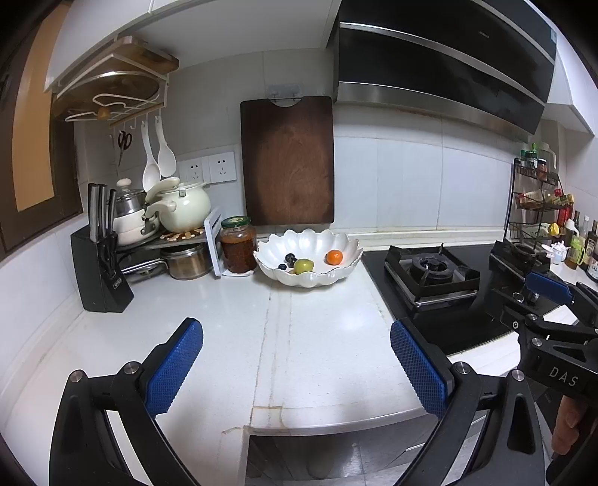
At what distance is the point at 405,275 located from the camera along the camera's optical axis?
48.8 cm

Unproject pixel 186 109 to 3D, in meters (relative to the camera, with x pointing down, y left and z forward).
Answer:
(-0.458, 0.349, 0.565)

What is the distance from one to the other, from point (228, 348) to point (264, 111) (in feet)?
1.995

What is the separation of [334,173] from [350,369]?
550mm

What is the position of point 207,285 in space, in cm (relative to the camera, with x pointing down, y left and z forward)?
(8.4, 23.9, 58.1)

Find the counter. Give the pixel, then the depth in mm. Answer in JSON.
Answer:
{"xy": [318, 337], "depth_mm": 401}

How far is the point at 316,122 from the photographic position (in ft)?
1.896

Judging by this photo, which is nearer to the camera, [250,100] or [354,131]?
[250,100]

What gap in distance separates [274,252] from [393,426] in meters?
0.537

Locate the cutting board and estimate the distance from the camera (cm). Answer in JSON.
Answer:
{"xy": [288, 161], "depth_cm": 62.6}

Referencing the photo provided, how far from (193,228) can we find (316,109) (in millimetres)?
486

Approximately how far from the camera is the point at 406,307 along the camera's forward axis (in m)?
0.441

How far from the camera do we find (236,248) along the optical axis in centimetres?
59.1

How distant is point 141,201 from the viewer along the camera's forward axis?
1.797 feet

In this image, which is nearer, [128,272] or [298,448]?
[298,448]

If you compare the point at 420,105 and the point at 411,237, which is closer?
the point at 420,105

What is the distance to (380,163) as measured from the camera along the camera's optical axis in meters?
0.653

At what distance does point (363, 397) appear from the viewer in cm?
27.4

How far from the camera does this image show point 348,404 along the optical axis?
0.875ft

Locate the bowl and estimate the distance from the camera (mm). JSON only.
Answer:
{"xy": [310, 262], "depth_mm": 581}
